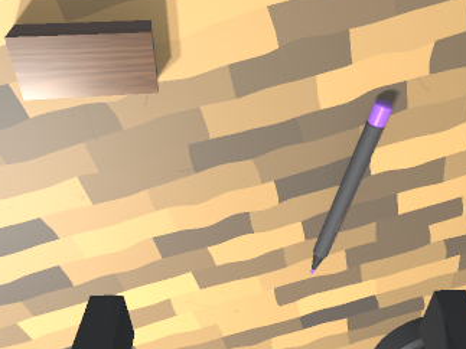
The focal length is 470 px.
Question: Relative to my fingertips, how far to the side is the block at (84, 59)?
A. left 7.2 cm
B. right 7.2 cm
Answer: A

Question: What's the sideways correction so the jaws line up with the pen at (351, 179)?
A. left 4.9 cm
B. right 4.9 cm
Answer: B

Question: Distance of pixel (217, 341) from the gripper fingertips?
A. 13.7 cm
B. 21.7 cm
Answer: B

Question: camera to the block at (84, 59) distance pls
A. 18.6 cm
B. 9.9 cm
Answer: A

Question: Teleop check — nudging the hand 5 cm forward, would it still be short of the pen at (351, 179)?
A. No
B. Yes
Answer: B

